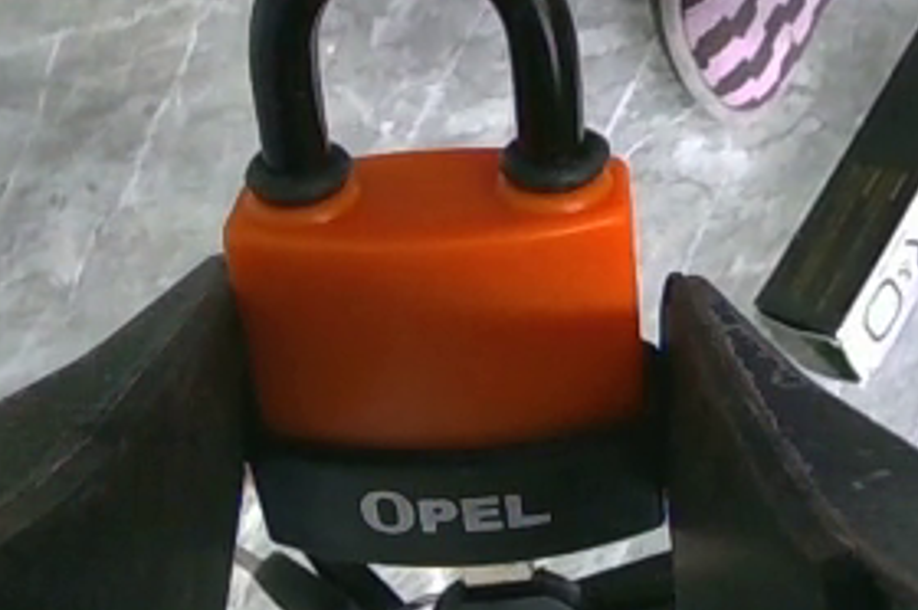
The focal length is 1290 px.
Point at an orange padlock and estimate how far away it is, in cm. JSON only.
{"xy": [440, 300], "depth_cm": 12.6}
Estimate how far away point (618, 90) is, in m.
0.42
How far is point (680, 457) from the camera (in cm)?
12.1
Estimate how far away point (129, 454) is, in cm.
9.1
